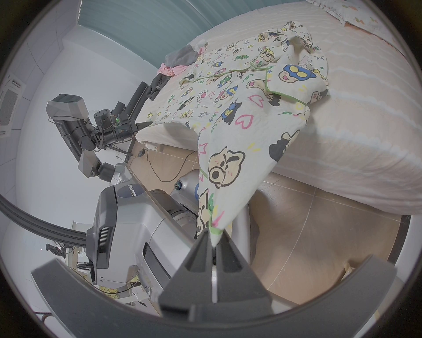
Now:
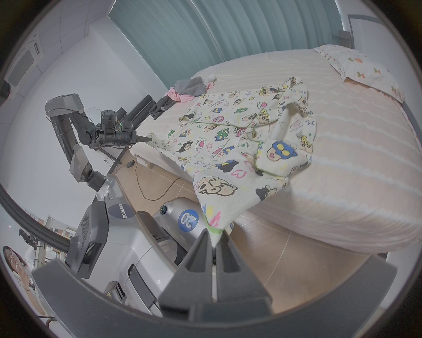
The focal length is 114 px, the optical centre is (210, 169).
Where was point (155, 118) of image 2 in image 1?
[152, 99]
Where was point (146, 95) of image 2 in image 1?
[141, 83]
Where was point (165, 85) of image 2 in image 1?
[156, 67]
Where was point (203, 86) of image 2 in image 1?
[194, 53]
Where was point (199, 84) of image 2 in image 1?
[190, 52]
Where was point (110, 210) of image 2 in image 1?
[119, 192]
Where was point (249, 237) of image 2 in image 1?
[271, 202]
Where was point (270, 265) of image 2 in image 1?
[295, 229]
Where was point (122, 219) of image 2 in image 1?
[132, 197]
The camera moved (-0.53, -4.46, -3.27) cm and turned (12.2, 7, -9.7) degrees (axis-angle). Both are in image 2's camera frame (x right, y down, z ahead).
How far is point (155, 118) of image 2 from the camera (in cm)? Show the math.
Match in image 1: (152, 99)
Lens distortion: too large to triangulate
Depth by eye ≈ 84.1 cm
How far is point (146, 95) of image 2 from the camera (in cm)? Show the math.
Match in image 1: (141, 83)
Lens distortion: too large to triangulate
Depth by eye ≈ 207.5 cm
